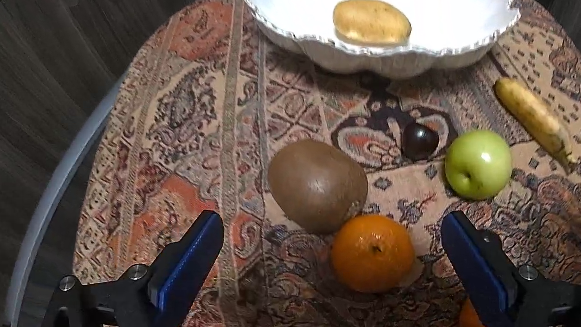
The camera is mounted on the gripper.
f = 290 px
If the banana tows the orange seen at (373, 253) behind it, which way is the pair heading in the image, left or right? right
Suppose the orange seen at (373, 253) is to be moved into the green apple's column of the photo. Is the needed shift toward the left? no
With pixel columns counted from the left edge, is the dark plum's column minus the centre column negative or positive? positive
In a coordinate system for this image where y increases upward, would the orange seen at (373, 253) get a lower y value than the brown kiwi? yes
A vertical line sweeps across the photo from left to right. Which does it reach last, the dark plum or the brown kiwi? the dark plum
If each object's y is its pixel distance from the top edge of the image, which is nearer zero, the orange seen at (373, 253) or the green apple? the green apple
